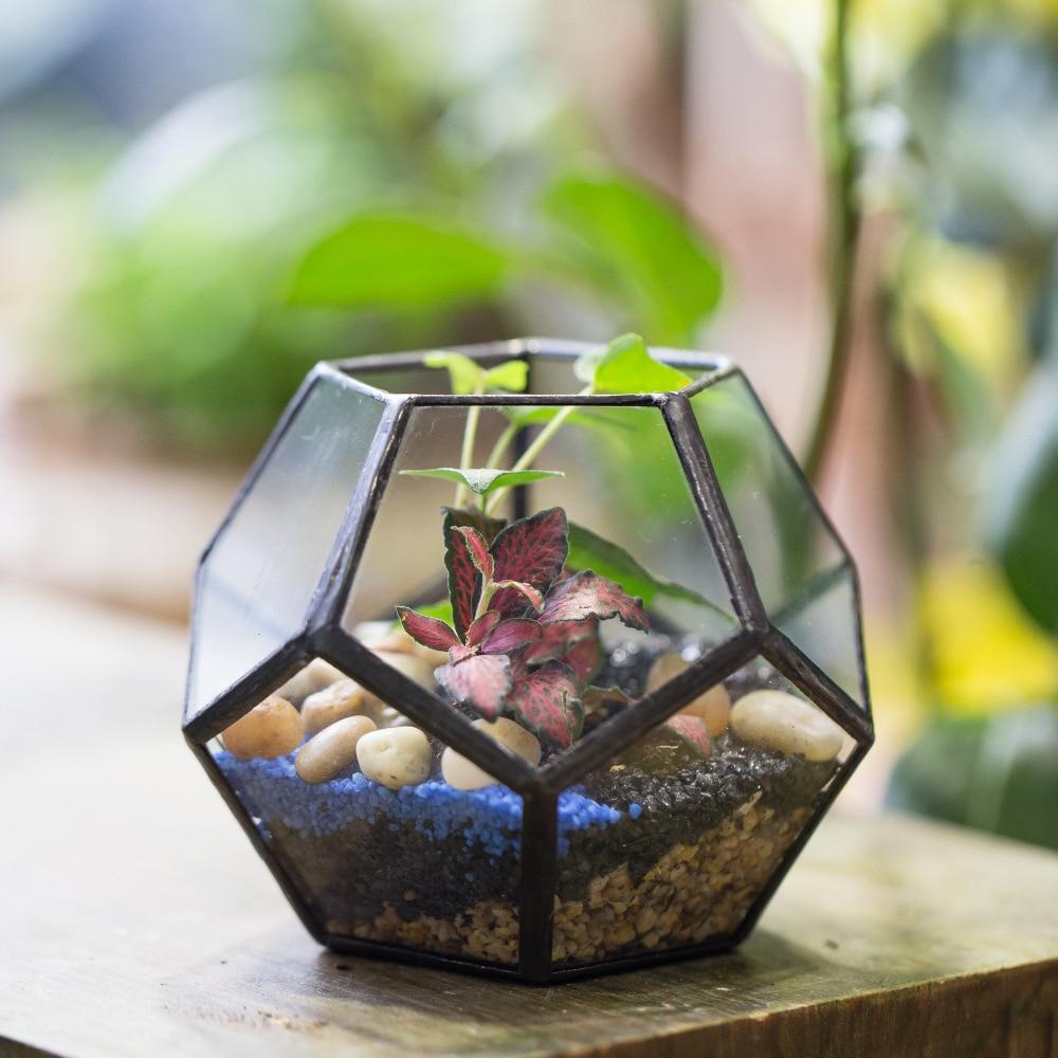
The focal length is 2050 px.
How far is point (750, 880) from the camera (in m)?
0.47
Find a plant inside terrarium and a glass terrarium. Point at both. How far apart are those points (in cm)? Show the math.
Plant inside terrarium: at (533, 566), depth ≈ 43.7 cm
Glass terrarium: at (528, 658), depth ≈ 43.3 cm
Difference across the image ≈ 1.9 cm
Depth difference = 43.7 - 43.3 = 0.4 cm
Total distance = √(difference across the image² + depth difference²) = √(1.9² + 0.4²) = 1.9 cm
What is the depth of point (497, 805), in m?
0.43
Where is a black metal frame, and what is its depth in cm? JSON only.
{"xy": [458, 725], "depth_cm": 42.2}
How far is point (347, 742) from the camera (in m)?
0.44
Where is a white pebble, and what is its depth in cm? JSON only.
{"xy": [786, 725], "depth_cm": 45.1}
